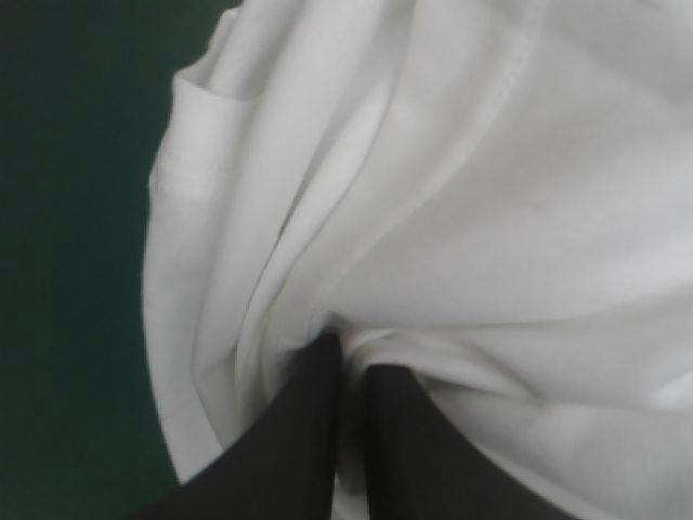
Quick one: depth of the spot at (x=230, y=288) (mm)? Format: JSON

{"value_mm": 122}

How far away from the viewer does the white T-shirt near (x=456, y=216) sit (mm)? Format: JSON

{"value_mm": 109}

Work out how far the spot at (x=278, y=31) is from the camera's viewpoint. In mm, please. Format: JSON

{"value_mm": 119}

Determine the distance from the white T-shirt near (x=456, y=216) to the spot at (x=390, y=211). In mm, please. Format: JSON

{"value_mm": 14}

